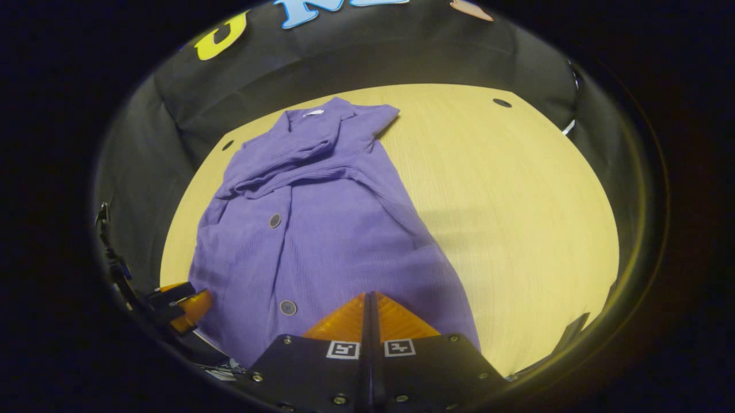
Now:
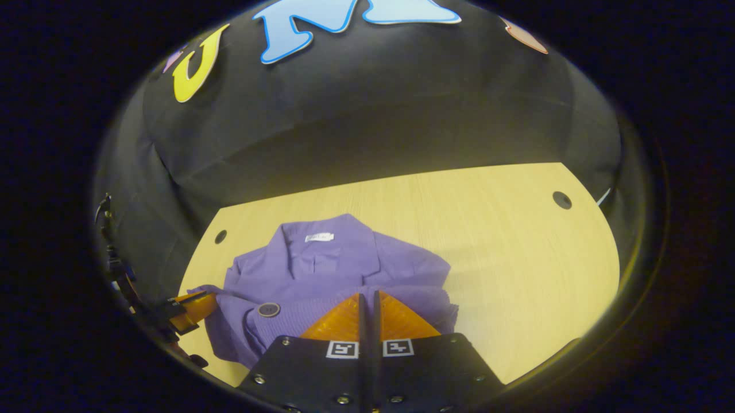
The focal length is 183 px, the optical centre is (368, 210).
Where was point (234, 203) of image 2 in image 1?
[238, 126]
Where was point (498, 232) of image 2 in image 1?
[438, 107]
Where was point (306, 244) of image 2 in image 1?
[304, 117]
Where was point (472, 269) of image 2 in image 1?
[416, 119]
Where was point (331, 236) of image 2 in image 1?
[322, 111]
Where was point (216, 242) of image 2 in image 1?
[223, 150]
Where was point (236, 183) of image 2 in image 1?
[246, 105]
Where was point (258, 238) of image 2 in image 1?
[261, 129]
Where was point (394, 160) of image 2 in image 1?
[367, 78]
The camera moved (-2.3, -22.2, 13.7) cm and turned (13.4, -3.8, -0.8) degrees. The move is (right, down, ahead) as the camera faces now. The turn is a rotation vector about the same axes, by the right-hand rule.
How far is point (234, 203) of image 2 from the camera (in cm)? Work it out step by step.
In image 1: (238, 126)
Lens distortion: too large to triangulate
Estimated depth ≈ 47.8 cm
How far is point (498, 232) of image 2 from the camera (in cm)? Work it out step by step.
In image 1: (438, 107)
Lens distortion: too large to triangulate
Estimated depth ≈ 24.2 cm
